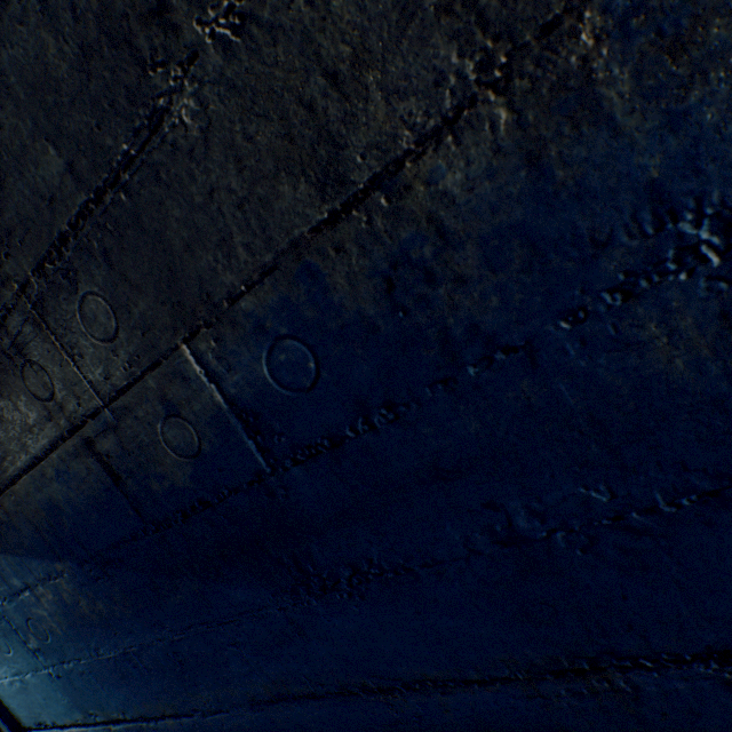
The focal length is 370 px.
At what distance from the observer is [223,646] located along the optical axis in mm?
1074

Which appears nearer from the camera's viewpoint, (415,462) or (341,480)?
(415,462)

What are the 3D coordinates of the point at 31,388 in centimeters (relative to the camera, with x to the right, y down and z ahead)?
(-90, 6, 98)

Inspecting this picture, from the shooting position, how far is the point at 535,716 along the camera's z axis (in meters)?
0.79

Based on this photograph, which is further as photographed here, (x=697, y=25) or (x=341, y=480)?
(x=341, y=480)

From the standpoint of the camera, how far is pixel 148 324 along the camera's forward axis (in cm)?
79

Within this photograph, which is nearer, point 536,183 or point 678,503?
point 536,183

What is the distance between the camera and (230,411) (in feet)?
2.60

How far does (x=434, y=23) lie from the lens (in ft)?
1.59

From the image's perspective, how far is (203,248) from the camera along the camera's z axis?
693mm

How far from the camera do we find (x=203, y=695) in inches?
47.1

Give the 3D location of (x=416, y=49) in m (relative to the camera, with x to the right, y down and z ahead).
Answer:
(0.07, -0.43, 0.50)

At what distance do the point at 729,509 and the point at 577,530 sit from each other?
211mm

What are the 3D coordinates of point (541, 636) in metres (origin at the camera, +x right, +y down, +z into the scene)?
(0.35, 0.54, 0.72)

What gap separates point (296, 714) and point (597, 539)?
3.37 ft

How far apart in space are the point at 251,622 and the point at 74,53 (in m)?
1.32

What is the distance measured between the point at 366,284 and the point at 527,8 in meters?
0.40

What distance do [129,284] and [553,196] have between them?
2.64 feet

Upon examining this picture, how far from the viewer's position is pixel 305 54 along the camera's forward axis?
542mm

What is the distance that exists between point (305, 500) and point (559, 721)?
0.71 metres

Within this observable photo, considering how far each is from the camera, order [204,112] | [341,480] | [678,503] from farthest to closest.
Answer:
[341,480]
[204,112]
[678,503]

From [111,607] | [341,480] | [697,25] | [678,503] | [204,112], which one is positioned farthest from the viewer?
[111,607]

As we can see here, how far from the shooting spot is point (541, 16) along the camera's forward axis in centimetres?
45
